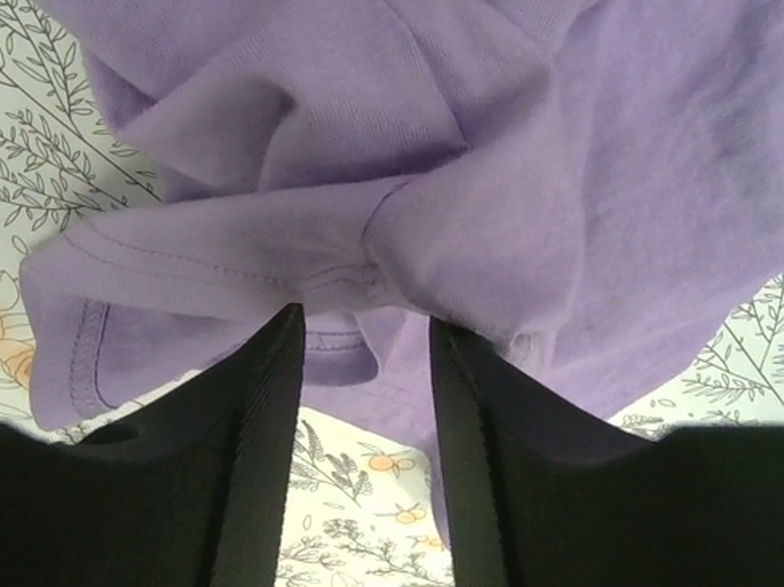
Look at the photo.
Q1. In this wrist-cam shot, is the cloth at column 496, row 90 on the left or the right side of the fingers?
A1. right

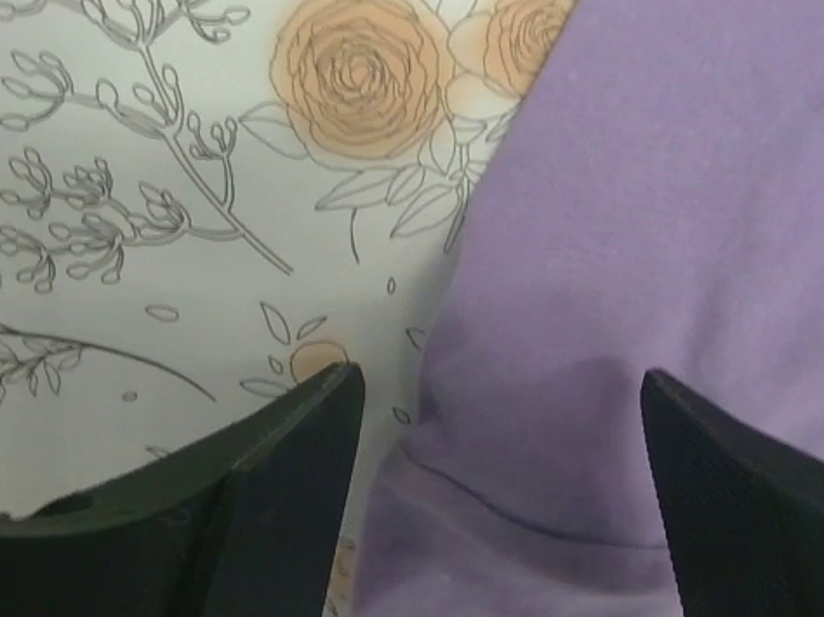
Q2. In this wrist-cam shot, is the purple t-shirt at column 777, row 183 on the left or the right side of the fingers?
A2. right

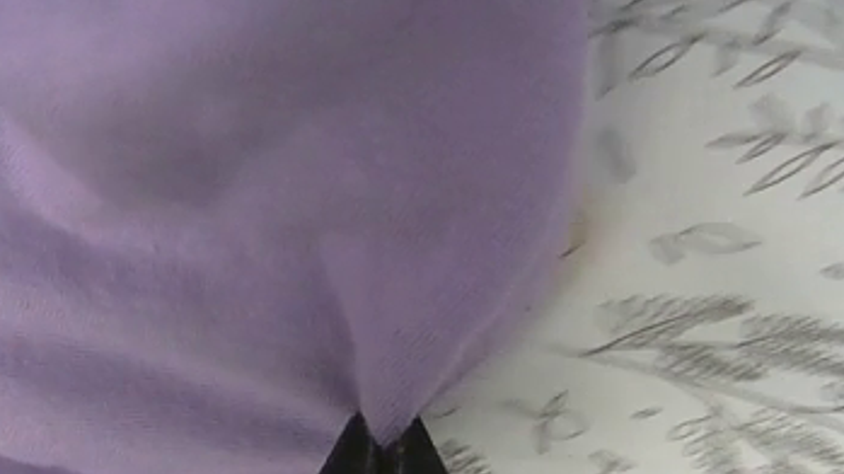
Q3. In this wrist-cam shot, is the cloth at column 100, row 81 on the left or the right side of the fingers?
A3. left

